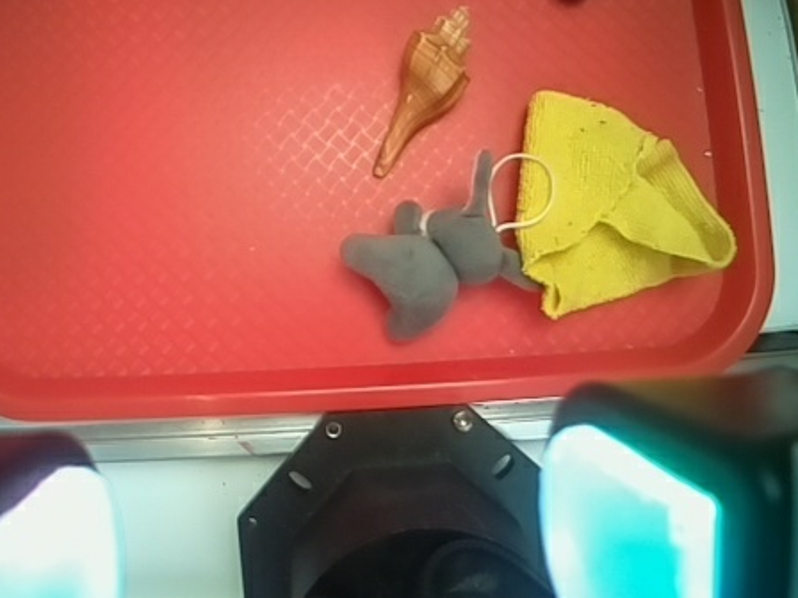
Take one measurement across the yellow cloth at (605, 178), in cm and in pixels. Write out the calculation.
True span ≈ 9.4 cm
Opposite edges: (581, 98), (639, 288)
Span in the image = √((639 − 581)² + (288 − 98)²) = 199 px
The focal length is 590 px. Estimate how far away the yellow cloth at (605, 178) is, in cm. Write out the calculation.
Distance from the camera = focal length × true span ÷ span in the image = 590 × 9.4 ÷ 199 = 27.9 cm
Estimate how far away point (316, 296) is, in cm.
29.0
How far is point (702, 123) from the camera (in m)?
0.290
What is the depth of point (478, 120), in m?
0.292
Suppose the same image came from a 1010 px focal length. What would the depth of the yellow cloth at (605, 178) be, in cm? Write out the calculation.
Distance from the camera = focal length × true span ÷ span in the image = 1010 × 9.4 ÷ 199 = 47.7 cm
